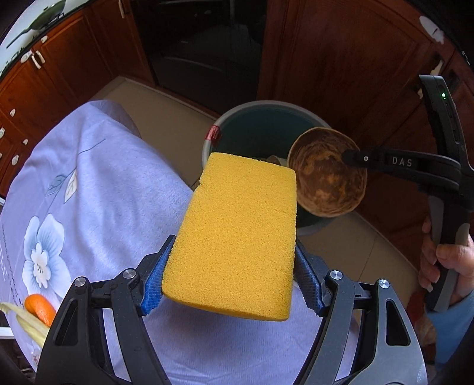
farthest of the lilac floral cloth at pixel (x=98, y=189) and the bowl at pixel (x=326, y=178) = bowl
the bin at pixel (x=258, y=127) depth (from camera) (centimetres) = 33.4
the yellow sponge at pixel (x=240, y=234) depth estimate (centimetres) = 10.6
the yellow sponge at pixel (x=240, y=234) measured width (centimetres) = 7.0
